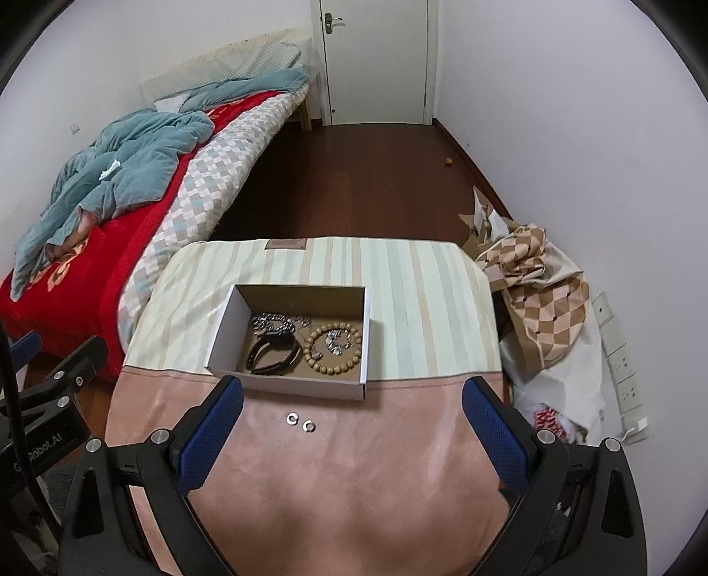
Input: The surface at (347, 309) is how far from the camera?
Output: Approximately 14.1 inches.
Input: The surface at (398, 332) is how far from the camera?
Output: Approximately 14.2 inches.
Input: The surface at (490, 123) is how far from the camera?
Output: Approximately 41.8 inches.
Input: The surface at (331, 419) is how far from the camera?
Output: Approximately 11.8 inches.
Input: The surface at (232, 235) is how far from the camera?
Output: Approximately 46.3 inches.
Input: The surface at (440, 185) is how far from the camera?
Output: Approximately 52.9 inches.
